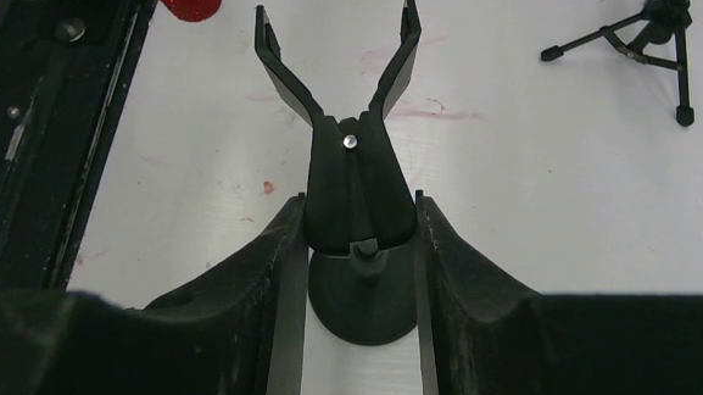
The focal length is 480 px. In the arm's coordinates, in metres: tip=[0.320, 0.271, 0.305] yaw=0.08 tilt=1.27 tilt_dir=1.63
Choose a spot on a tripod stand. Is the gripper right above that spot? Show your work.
Tripod stand: at (664, 12)
Going straight down, the gripper lands at: (365, 209)
Error right in the image: about 0.277 m
Error up in the image: about 0.240 m
Image right, in the arm's axes = (cos(yaw), sin(yaw)) = (cos(0.08), sin(0.08)) = (0.997, 0.080)
Image up, in the arm's axes = (-sin(yaw), cos(yaw)) = (-0.080, 0.997)
Move = error right * image right + error up * image up = 0.277 * (0.997, 0.080) + 0.240 * (-0.080, 0.997) = (0.257, 0.261) m
Goal = tip + move = (0.320, 0.271) + (0.257, 0.261) = (0.577, 0.532) m
Length of the move = sqrt(0.257^2 + 0.261^2) = 0.366 m
Lined up (within 0.02 m)? 0.366 >= 0.02, so no
